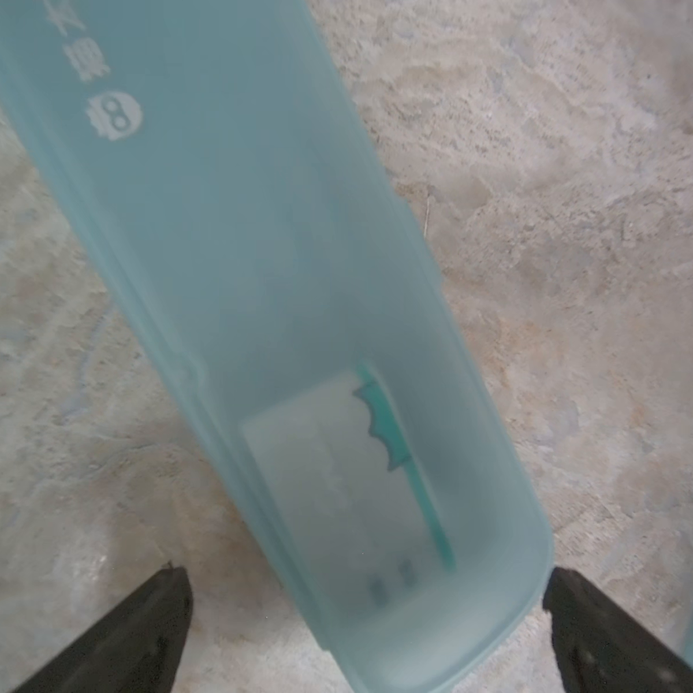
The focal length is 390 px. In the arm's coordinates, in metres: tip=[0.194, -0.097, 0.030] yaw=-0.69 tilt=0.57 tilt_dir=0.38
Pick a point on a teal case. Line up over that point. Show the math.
Teal case: at (179, 109)
Going straight down, the gripper lands at: (349, 541)
Gap right in the image ≈ -0.047 m
Gap up in the image ≈ 0.115 m
Image right, in the arm's axes = (cos(yaw), sin(yaw)) = (cos(-0.69), sin(-0.69)) = (0.771, -0.637)
Image up, in the arm's axes = (-sin(yaw), cos(yaw)) = (0.637, 0.771)
Move = gap right * image right + gap up * image up = -0.047 * (0.771, -0.637) + 0.115 * (0.637, 0.771) = (0.037, 0.119) m
Goal = tip + move = (0.194, -0.097) + (0.037, 0.119) = (0.231, 0.022) m
Length of the move = sqrt(0.037^2 + 0.119^2) = 0.125 m
Lined up before moving (within 0.02 m)? 0.125 >= 0.02, so no
